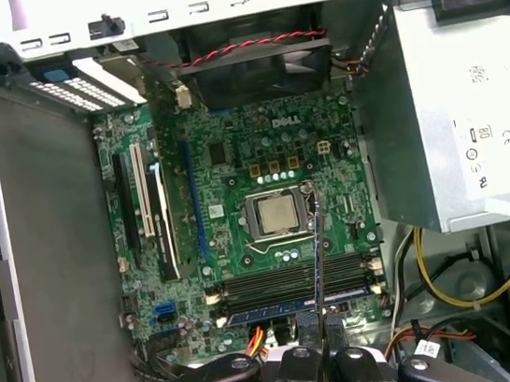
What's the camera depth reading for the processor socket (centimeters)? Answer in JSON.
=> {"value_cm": 34.3}
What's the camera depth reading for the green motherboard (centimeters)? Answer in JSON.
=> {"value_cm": 34.9}
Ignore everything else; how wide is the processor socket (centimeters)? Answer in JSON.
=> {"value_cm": 5.5}
